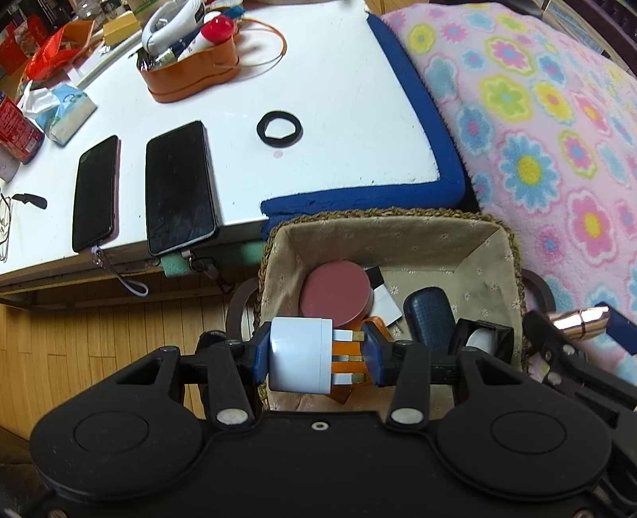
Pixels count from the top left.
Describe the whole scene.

A black gripper holds a white plug over a fabric-lined basket containing a round maroon item and other small objects. Behind it is a white tabletop with two dark phones, a black ring and a brown container of odds and ends. A pink floral blanket or cushion is on the right, and a wooden floor shows at the lower left.

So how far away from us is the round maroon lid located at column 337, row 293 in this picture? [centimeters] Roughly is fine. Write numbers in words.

Twenty-nine centimetres.

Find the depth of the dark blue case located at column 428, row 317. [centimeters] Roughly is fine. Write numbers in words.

Twenty-eight centimetres.

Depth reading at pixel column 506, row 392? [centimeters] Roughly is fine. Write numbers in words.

Six centimetres.

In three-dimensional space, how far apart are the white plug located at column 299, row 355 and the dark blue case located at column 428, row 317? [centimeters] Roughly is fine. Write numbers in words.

Twenty centimetres.

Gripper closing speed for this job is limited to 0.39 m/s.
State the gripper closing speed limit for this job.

0.39 m/s

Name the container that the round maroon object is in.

The fabric-lined basket

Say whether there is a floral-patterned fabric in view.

Yes, there is.

